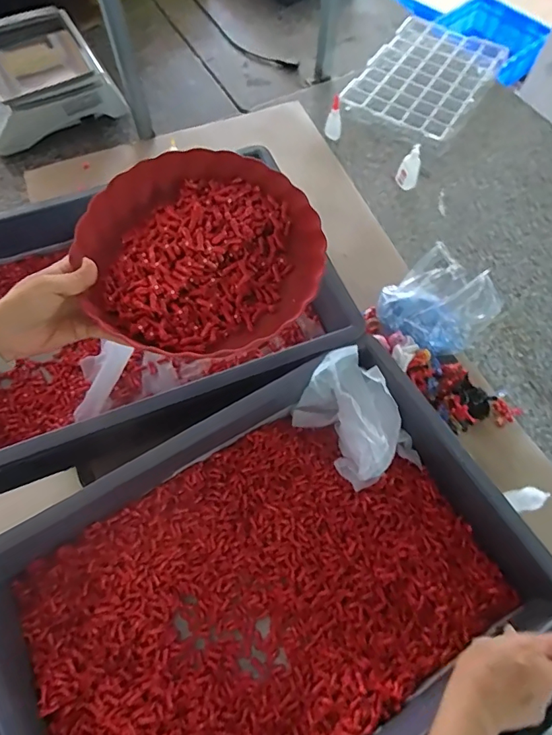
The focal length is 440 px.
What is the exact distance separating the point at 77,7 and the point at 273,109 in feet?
2.211

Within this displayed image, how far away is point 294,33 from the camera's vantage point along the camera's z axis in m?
1.283

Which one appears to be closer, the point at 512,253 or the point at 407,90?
the point at 512,253

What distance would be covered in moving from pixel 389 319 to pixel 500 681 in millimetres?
518

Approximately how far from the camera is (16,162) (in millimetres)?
1020

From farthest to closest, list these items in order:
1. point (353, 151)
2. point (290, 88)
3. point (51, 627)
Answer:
point (290, 88) > point (353, 151) > point (51, 627)

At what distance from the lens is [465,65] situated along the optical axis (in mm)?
1125

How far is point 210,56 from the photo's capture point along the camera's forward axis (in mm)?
1191

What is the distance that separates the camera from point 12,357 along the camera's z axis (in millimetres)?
418

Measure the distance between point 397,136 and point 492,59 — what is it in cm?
39.6

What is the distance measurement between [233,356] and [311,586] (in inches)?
14.02

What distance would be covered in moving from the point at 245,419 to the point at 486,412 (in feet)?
1.278

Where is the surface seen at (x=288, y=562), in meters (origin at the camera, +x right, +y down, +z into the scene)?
(0.017, 0.266, 0.604)

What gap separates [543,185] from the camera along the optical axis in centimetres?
96.9

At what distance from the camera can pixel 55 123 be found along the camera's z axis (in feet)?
3.322

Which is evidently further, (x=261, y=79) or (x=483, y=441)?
(x=261, y=79)

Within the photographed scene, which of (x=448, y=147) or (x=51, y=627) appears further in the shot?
(x=448, y=147)

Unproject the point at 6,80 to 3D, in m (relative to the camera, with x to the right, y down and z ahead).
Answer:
(-0.877, -0.933, 1.442)

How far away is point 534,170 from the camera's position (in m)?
0.990

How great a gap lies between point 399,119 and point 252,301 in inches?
31.76

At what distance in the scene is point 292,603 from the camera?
581mm

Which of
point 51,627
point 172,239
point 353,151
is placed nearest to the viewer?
point 172,239

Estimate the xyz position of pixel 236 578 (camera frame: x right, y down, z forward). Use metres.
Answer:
(-0.054, 0.288, 0.603)
